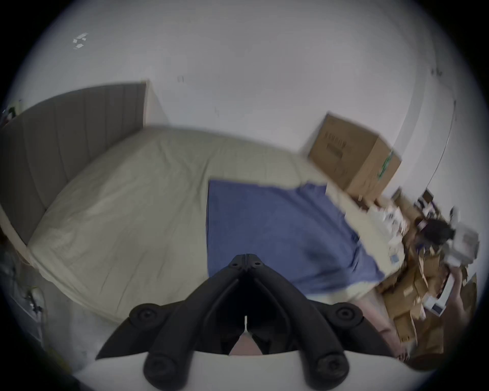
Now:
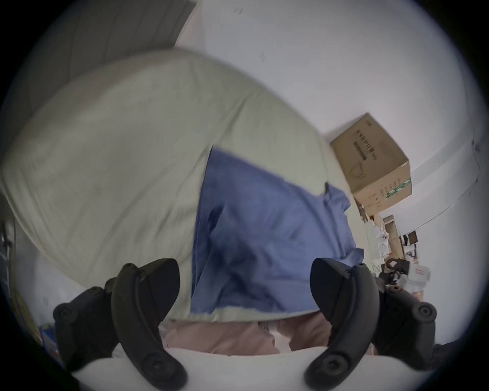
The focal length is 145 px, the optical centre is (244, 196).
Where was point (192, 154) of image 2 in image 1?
[173, 225]
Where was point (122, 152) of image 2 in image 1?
[128, 236]
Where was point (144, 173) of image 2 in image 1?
[145, 247]
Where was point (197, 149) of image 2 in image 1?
[176, 220]
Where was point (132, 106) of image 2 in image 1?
[124, 200]
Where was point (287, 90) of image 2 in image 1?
[249, 128]
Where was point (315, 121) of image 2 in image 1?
[285, 143]
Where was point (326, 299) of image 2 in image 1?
on the gripper
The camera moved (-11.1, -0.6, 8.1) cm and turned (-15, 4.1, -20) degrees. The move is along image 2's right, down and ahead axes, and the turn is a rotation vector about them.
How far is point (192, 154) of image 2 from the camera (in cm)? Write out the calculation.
Match in image 1: (173, 225)
Lens distortion: too large to triangulate
Depth ≈ 24.4 cm
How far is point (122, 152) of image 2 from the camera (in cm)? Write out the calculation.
Match in image 1: (128, 236)
Lens distortion: too large to triangulate
Depth ≈ 16.9 cm
